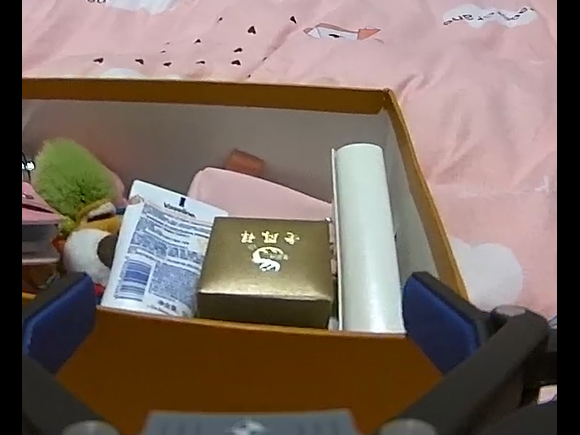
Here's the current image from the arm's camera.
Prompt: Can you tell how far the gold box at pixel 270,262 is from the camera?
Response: About 246 millimeters.

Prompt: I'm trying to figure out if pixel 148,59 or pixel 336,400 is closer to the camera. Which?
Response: Pixel 336,400.

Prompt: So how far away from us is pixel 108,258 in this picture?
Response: About 267 millimeters.

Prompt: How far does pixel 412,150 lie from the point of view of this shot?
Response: About 266 millimeters.

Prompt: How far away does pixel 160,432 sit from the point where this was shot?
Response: About 59 millimeters.

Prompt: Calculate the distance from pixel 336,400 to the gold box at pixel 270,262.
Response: About 93 millimeters.

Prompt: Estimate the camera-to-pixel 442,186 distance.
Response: About 346 millimeters.

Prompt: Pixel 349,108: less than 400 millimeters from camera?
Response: Yep.

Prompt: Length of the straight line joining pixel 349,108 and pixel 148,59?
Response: About 307 millimeters.

